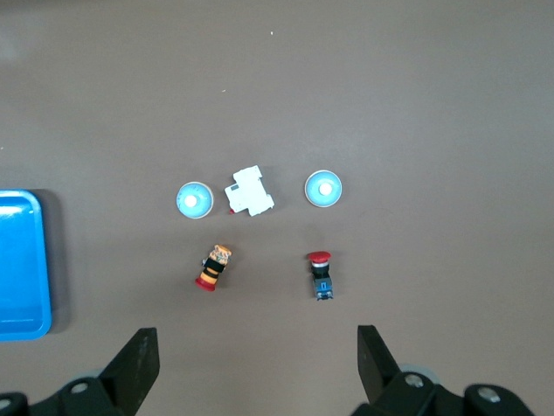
If I'm looking through this camera, how far away is pixel [130, 143] (millimeters)? -> 592
Give the 3D distance separating pixel [269, 387] and pixel [115, 351]. Use millimeters. -> 293
If I'm looking through this camera, how far away is pixel [192, 199] (millimeters)? -> 559
Straight-line distance, pixel [130, 143] to pixel [192, 199] (millimeters)? -> 157
Estimate the distance between the camera and pixel [115, 351]. Use millimeters. -> 623
Find the distance between pixel [523, 166] and the camera. Use millimeters. -> 587
